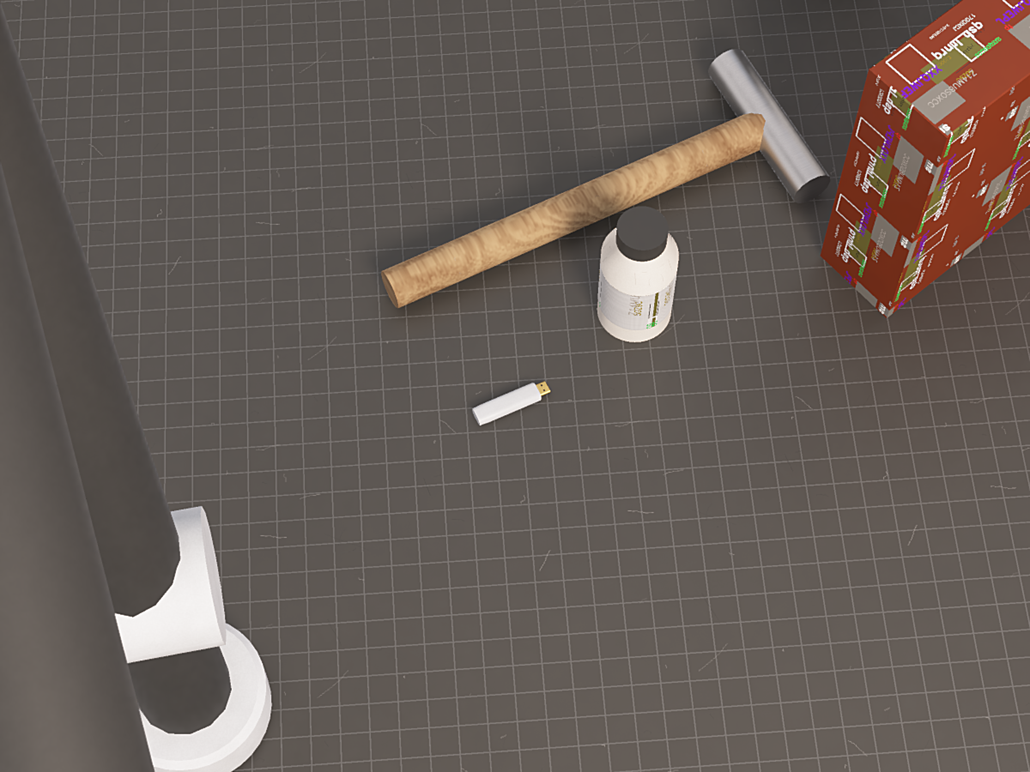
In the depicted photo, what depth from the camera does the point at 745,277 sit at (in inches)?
49.21

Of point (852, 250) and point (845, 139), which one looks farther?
point (845, 139)

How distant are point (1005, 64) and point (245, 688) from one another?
534mm

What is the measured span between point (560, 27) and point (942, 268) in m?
0.304

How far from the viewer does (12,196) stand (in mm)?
680

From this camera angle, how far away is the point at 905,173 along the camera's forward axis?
3.661 feet

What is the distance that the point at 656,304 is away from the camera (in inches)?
46.97

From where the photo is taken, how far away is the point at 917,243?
1.163 metres

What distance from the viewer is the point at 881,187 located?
1146 millimetres

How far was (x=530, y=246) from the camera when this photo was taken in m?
1.244

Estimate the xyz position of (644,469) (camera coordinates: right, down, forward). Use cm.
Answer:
(7.7, 5.0, 119.0)

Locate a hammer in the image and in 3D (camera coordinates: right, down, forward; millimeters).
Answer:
[629, 185], at (72, -126, 1253)

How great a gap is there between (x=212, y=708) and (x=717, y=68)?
531 millimetres

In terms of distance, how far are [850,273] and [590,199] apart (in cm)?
16.8

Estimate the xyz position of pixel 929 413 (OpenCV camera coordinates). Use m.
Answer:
(0.250, 0.016, 1.207)

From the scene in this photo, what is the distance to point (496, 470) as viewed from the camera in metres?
1.189

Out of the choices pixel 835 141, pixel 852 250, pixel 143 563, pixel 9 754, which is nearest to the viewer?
pixel 9 754

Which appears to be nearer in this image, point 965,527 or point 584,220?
point 965,527
